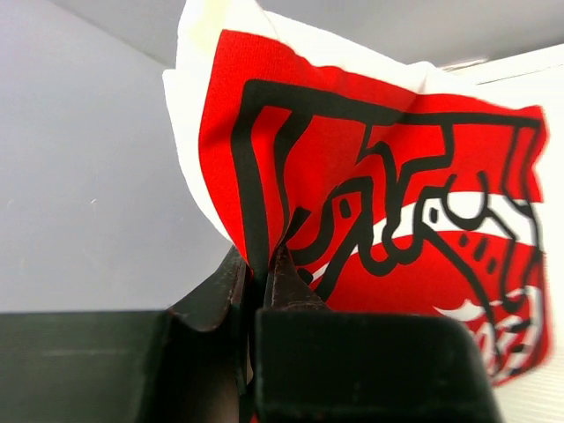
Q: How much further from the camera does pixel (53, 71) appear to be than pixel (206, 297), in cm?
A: 21.2 centimetres
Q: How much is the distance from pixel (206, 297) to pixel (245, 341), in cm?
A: 1.8 centimetres
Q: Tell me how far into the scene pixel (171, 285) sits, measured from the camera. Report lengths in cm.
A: 39.4 centimetres
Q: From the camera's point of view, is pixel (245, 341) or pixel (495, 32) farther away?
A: pixel (495, 32)
